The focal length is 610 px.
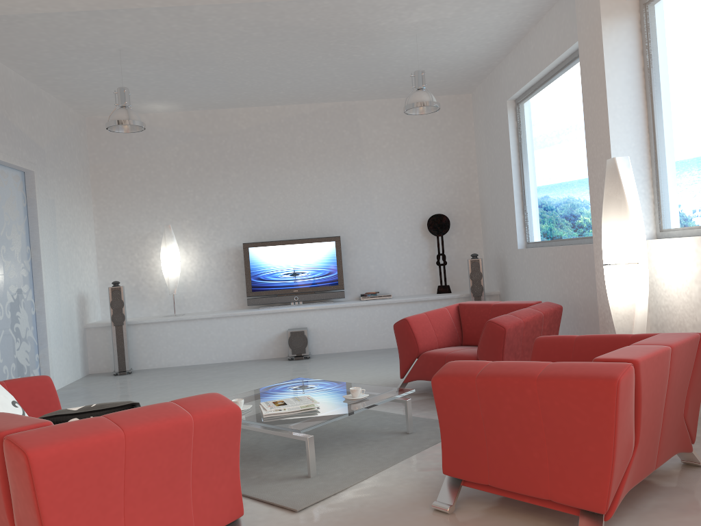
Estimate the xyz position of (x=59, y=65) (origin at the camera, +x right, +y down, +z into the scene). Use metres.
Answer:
(-3.07, -2.08, 6.40)

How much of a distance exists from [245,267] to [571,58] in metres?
4.86

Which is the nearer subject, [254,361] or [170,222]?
[254,361]

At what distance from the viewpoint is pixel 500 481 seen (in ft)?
8.98

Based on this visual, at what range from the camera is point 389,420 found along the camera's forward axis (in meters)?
4.50

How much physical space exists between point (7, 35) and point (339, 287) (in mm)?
4825

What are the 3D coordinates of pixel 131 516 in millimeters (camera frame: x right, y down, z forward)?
(-803, 929, 2229)

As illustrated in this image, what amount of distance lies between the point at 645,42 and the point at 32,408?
4.81 m

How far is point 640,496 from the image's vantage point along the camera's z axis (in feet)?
9.42

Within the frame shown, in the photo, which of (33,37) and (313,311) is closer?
(33,37)

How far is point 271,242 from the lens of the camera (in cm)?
842

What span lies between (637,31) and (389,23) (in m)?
2.33

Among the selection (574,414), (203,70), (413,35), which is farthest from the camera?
(203,70)

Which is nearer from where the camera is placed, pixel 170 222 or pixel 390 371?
pixel 390 371

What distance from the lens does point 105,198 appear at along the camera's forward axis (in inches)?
335

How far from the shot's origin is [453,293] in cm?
844

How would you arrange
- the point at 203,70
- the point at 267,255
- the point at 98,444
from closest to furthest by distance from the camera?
the point at 98,444, the point at 203,70, the point at 267,255

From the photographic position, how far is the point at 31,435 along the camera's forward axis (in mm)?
2007

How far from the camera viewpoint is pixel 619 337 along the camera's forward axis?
3244mm

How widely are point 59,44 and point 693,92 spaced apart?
5.47m

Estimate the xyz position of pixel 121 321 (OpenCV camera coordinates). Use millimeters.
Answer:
(-2875, 735, 7623)

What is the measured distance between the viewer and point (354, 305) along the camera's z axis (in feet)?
26.5

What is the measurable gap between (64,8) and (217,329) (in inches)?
175
